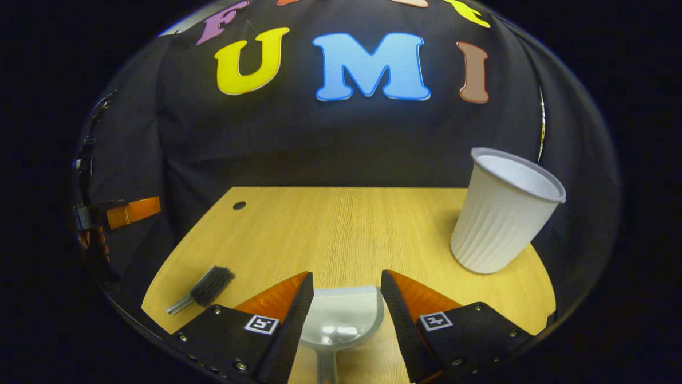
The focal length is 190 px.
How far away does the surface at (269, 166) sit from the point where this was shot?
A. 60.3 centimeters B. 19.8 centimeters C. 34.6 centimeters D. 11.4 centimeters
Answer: A. 60.3 centimeters
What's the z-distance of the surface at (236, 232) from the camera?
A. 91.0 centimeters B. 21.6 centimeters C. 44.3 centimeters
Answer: C. 44.3 centimeters
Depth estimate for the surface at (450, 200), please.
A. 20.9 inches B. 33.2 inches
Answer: A. 20.9 inches
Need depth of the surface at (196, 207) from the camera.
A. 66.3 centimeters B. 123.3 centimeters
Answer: A. 66.3 centimeters
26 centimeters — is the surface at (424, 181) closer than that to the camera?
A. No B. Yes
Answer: A. No
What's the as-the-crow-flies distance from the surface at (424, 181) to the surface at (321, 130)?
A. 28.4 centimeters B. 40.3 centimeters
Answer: B. 40.3 centimeters
